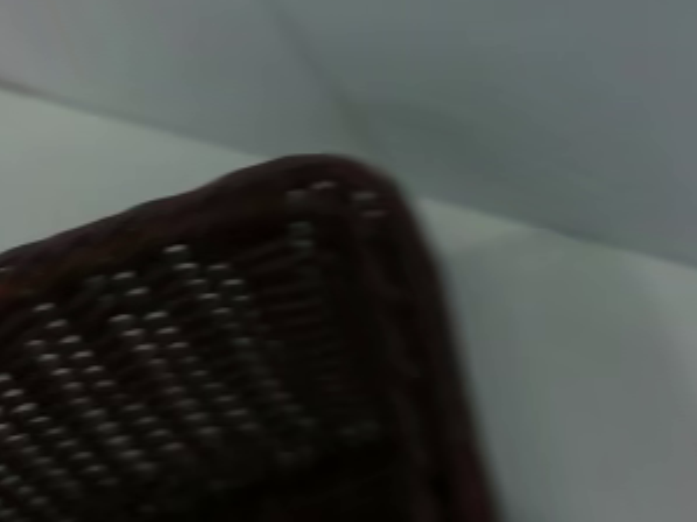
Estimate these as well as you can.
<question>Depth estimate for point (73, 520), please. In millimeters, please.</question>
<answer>That's 418 mm.</answer>
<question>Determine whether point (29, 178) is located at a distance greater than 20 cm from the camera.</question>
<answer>Yes.</answer>
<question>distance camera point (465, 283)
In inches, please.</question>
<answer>I'd say 16.5 in.</answer>
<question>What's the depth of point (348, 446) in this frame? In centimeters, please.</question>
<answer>Maybe 40.0 cm.</answer>
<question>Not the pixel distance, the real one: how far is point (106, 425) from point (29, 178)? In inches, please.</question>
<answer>Just about 6.1 in.</answer>
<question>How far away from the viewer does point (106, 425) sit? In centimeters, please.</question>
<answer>Roughly 39.9 cm.</answer>
